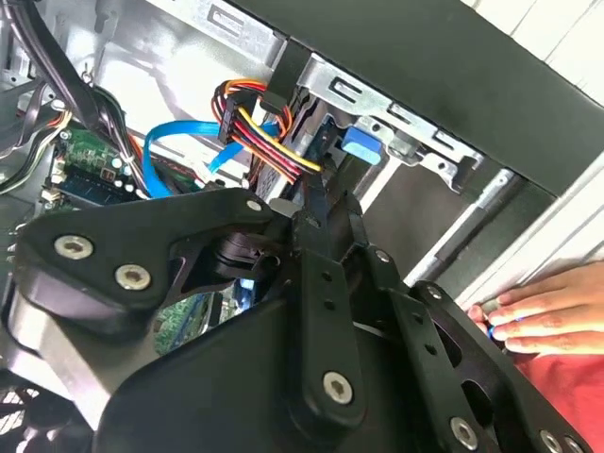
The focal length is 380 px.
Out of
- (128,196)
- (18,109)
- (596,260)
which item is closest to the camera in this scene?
(18,109)

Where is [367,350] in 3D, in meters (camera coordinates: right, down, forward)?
(0.016, 0.030, 0.088)

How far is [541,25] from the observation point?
288mm

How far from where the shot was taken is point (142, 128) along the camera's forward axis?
313 millimetres

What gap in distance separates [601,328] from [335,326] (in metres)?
0.414

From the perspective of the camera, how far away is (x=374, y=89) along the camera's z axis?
0.137 m

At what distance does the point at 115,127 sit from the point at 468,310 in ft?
1.354

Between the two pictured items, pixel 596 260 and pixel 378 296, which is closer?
pixel 378 296

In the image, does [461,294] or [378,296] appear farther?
[461,294]

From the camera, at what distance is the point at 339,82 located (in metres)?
0.136

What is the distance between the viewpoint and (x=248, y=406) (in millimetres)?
63

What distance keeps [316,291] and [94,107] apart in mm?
174

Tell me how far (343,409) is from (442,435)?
0.75 inches

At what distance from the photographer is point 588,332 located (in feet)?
1.211

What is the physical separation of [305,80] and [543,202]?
11.5cm

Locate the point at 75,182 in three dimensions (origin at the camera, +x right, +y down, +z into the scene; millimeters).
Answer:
(-184, -34, 303)

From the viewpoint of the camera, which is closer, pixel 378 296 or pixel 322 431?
pixel 322 431

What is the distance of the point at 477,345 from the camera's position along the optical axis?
104 mm

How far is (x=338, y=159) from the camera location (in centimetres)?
17.0

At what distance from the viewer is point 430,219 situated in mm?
218

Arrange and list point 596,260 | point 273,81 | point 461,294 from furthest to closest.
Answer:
point 596,260
point 461,294
point 273,81

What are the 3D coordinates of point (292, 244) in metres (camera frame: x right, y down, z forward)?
(-0.002, 0.006, 0.109)

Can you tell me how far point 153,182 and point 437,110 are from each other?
0.115 meters
